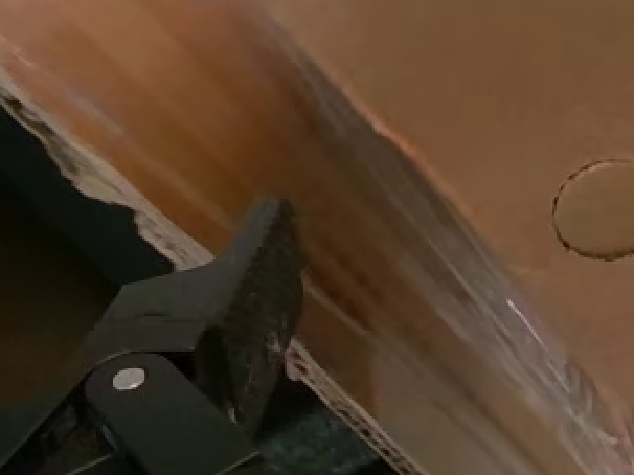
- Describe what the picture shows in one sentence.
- A black gripper finger is at the torn edge of a brown cardboard box that has shiny clear tape on it.
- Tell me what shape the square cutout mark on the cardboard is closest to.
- It's not square; it's rounded.
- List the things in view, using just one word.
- Cardboard
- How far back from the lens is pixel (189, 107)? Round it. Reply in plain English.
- As far as I can tell, pixel (189, 107) is 23 cm from the camera.
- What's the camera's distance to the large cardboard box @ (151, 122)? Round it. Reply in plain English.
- The large cardboard box @ (151, 122) lies at roughly 22 cm from the camera.
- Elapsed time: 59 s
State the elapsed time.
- 59 seconds
